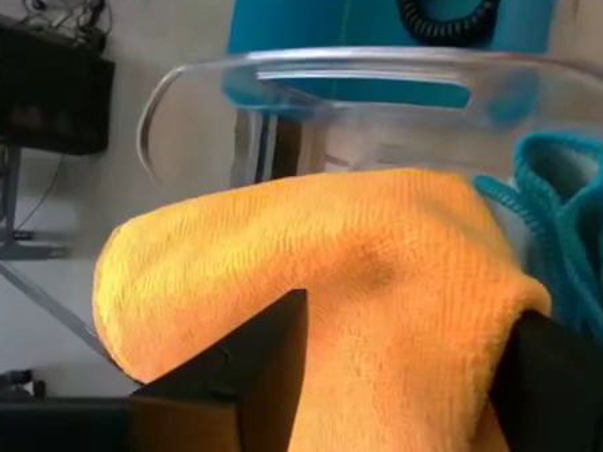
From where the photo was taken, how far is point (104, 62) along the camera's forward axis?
2278 millimetres

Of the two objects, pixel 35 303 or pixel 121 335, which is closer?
pixel 121 335

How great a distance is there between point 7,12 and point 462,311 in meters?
3.593

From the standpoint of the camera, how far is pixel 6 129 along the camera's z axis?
6.695 feet

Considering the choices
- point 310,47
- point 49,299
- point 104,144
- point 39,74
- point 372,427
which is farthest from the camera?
point 49,299

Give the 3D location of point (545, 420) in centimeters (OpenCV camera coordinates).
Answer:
(4.1, 3.3, 6.9)

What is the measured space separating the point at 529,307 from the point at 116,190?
7.744ft

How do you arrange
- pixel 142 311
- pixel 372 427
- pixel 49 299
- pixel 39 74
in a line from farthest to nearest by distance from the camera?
pixel 49 299 → pixel 39 74 → pixel 142 311 → pixel 372 427

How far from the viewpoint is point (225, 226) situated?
0.132m

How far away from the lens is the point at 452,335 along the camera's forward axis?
8.1 centimetres

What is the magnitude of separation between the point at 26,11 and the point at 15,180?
1096 millimetres

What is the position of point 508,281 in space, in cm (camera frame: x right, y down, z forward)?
(4.0, 1.1, 8.0)

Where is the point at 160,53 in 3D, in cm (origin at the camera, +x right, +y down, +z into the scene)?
(-63.3, -78.8, 206.9)

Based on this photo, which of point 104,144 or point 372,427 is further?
point 104,144

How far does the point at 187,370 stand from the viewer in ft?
0.221

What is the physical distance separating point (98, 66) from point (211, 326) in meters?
2.483

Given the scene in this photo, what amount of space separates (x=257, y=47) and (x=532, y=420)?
183mm

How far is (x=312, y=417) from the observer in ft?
0.350

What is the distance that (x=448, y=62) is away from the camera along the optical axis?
0.103m

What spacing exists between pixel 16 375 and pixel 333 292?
3267 mm

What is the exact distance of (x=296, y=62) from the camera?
4.99 inches

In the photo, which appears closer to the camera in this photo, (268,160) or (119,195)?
(268,160)

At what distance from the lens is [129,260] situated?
0.139 meters
